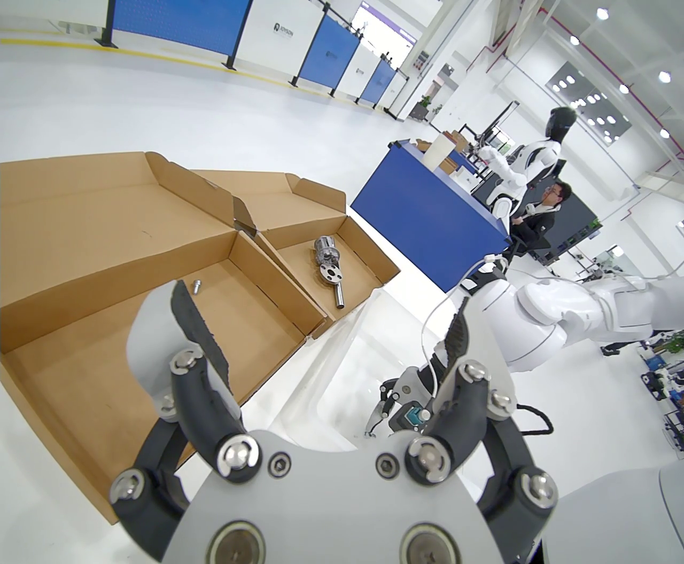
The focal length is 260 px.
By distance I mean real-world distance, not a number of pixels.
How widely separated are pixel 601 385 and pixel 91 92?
19.326 feet

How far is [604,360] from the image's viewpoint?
12.764 ft

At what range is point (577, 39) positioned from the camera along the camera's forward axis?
16.883ft

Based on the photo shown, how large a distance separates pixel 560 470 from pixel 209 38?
4910mm

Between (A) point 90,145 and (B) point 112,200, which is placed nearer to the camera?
(B) point 112,200

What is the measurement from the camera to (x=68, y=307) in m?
0.264

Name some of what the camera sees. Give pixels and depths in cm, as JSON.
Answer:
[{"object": "similar small bolt", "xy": [195, 286], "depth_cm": 39.0}]

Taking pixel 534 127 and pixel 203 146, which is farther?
pixel 534 127

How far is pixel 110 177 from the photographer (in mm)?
381

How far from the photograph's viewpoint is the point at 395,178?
1050 millimetres

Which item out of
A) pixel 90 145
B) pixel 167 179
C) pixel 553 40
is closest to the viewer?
pixel 167 179

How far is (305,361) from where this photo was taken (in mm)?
421

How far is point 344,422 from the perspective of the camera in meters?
0.388

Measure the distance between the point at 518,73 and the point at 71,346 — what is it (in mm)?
9714

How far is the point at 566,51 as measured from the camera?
18.080ft

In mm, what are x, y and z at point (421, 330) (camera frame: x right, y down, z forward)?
(174, 83, 488)

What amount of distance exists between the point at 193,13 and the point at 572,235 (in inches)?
270.63

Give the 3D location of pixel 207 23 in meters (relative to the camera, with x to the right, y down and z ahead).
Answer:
(-1.217, -2.591, 2.302)
